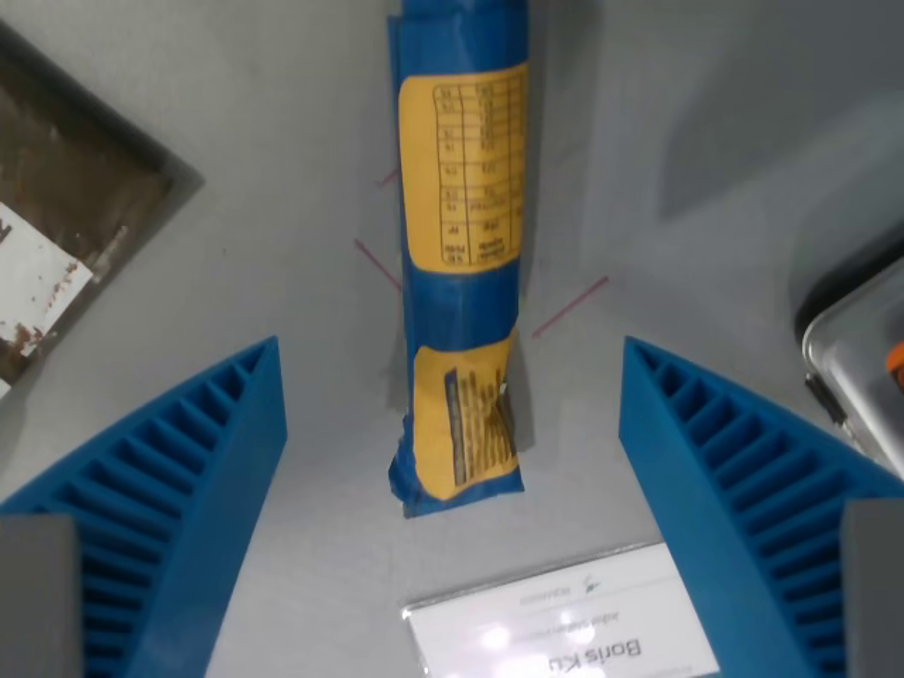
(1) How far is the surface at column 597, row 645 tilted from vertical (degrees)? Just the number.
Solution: 90
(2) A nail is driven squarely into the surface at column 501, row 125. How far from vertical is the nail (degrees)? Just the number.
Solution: 35
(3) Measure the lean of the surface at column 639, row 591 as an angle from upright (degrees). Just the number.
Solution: 89
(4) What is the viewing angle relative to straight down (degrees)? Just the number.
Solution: 21
